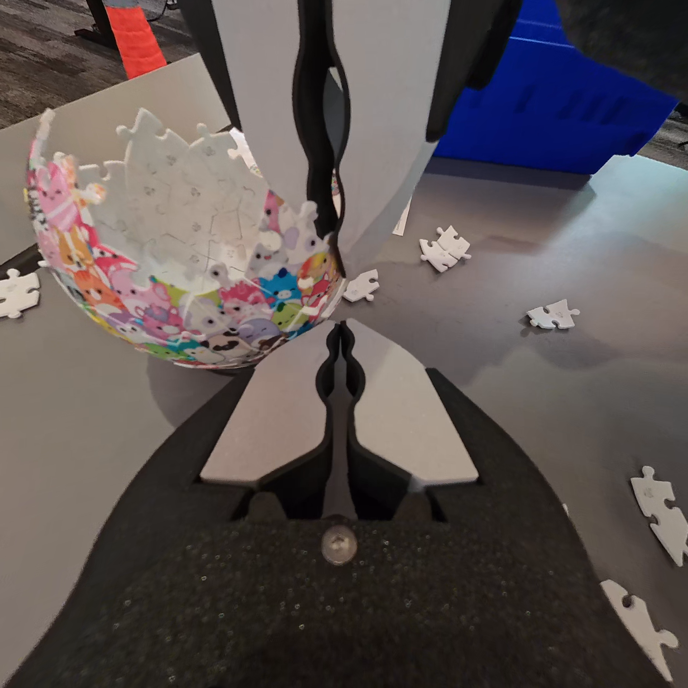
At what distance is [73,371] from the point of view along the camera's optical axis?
17.1 centimetres

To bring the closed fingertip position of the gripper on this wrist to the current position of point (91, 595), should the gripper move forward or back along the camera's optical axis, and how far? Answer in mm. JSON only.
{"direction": "back", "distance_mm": 97}

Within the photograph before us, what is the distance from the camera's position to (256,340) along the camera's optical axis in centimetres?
11.2

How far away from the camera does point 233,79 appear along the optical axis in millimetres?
84

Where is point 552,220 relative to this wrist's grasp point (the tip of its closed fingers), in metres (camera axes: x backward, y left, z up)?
(-0.150, -0.213, 0.116)

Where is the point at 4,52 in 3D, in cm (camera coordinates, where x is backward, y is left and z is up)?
(-172.3, 202.9, 174.2)

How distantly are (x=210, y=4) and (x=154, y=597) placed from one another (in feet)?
0.430

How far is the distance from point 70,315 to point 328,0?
0.727ft

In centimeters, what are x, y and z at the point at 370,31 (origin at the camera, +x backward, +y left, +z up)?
(-6.6, -0.6, 7.1)

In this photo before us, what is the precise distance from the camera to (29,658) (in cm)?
4.1

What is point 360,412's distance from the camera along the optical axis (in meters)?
0.079

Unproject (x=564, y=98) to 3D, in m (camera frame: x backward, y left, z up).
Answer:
(-0.276, -0.211, 0.235)

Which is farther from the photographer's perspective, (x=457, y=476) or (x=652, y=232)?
(x=652, y=232)

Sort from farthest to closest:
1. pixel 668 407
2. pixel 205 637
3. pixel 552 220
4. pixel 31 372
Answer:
pixel 552 220
pixel 668 407
pixel 31 372
pixel 205 637

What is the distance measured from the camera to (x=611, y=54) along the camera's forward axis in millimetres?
136

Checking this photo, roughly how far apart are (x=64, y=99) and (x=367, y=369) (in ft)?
8.023

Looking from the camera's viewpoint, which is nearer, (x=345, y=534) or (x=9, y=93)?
(x=345, y=534)

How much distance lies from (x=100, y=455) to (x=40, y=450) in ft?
0.096

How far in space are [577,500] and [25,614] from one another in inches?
10.47

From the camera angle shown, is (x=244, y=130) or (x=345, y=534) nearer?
(x=345, y=534)

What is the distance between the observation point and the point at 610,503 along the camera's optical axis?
162 millimetres

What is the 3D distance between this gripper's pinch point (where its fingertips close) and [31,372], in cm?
18.4

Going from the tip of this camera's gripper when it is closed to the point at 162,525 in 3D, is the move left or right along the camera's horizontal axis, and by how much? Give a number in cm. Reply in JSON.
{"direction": "left", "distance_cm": 3.3}

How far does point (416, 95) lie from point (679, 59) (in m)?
0.150

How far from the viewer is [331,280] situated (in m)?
0.119

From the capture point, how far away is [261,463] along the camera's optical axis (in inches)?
2.60

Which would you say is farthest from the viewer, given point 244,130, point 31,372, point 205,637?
point 31,372
